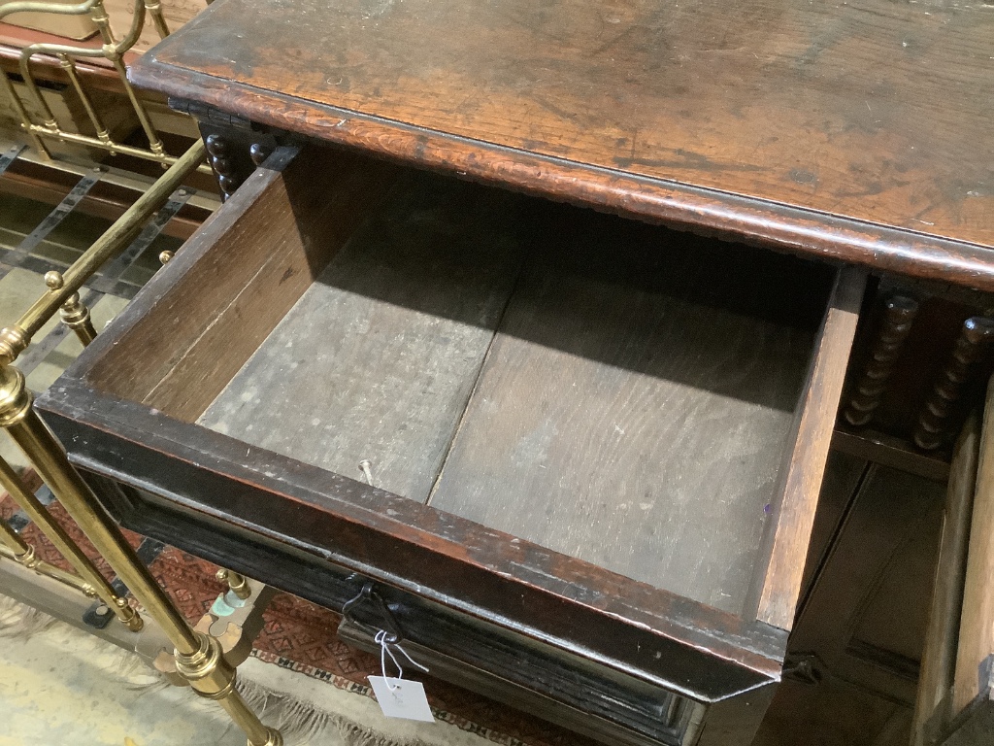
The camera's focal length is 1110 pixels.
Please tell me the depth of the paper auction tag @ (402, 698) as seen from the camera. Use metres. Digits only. 0.736
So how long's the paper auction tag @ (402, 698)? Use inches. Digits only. 1.9
